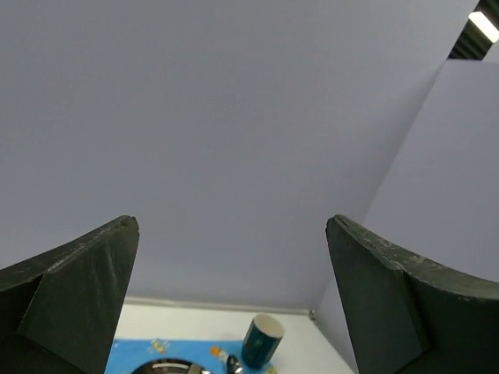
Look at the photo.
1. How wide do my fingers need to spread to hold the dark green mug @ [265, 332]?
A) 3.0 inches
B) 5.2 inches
A
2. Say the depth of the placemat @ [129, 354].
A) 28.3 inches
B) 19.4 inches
A
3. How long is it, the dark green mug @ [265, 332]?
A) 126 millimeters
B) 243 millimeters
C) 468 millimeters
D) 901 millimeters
A
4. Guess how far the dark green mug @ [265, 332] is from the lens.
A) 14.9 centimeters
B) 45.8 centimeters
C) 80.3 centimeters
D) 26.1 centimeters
C
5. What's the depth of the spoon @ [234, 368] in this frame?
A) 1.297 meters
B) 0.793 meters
B
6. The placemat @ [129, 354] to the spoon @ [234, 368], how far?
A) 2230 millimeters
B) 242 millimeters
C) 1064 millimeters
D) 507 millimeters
B
